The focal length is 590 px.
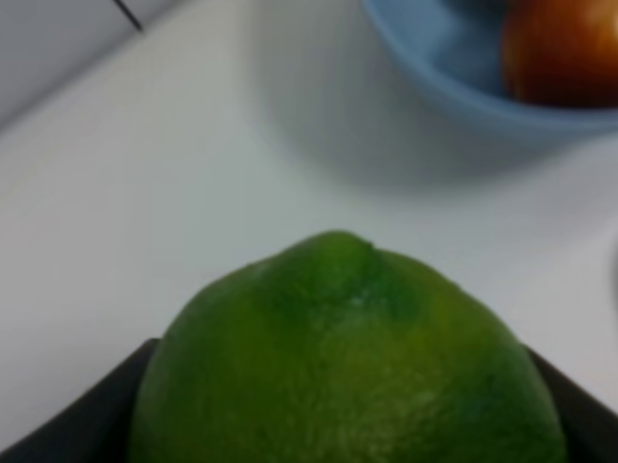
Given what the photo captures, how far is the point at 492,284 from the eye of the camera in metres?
0.293

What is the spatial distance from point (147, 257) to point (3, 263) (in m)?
0.085

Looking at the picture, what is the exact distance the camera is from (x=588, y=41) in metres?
0.227

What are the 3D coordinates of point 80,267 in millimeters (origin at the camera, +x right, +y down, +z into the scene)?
(-125, 20, 327)

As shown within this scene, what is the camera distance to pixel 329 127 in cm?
32.0

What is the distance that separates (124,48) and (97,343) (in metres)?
0.171

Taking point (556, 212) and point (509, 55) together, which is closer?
point (509, 55)

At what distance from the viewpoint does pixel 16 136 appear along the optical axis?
1.149ft

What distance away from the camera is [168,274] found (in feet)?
1.042

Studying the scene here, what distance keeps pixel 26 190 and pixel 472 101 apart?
25.4cm

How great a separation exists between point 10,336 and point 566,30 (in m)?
0.310

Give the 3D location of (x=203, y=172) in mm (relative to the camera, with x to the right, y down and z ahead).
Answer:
(-58, -33, 327)

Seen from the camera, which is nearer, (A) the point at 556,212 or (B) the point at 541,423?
(B) the point at 541,423

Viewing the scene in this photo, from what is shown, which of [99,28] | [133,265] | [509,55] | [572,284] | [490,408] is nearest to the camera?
[490,408]

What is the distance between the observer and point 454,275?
296 mm

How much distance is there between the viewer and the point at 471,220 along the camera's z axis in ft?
0.981

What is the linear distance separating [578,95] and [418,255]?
0.104 m

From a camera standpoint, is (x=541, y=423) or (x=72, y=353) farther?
(x=72, y=353)

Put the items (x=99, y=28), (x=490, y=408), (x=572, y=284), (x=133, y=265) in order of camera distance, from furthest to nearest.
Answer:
(x=99, y=28) → (x=133, y=265) → (x=572, y=284) → (x=490, y=408)

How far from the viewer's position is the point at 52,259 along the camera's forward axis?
0.331 m

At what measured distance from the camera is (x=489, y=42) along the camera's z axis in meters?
0.306

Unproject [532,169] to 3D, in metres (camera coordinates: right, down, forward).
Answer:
(0.113, -0.031, 0.299)

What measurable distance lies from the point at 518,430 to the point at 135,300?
0.268m
